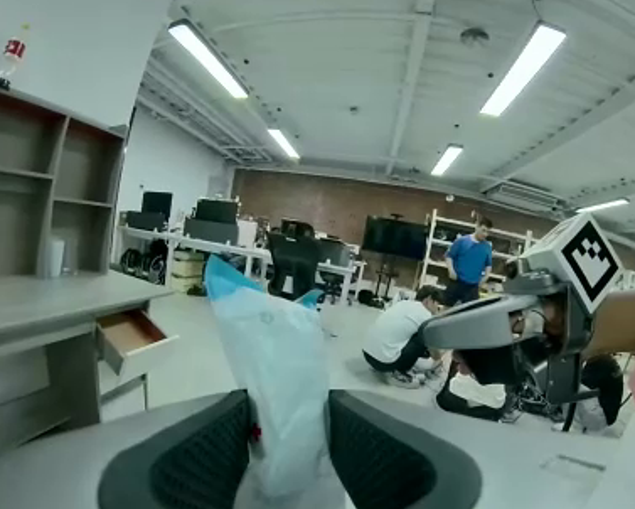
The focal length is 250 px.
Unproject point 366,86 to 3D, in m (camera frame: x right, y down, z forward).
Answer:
(0.615, -1.996, 2.728)

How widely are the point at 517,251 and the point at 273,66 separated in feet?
17.478

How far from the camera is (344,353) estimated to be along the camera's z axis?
236.1 centimetres

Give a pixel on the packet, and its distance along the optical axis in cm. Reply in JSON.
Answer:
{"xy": [275, 401], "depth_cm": 8.9}

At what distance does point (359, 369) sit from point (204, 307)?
74.92 inches

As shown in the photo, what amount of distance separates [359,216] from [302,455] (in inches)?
201.28

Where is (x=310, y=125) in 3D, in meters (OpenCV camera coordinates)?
(-0.082, -2.165, 4.008)

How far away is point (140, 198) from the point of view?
3637 millimetres

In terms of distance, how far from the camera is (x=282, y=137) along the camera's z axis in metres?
3.838

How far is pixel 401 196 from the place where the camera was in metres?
4.995

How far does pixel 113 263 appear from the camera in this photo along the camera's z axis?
3.227 meters

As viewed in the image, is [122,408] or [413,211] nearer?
[122,408]

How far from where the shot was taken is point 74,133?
2.120 feet

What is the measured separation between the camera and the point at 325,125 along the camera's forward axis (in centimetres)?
394.5

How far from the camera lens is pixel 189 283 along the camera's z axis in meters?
3.274

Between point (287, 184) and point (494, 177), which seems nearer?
point (494, 177)

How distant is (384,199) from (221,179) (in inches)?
137.76

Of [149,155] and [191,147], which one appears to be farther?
[191,147]
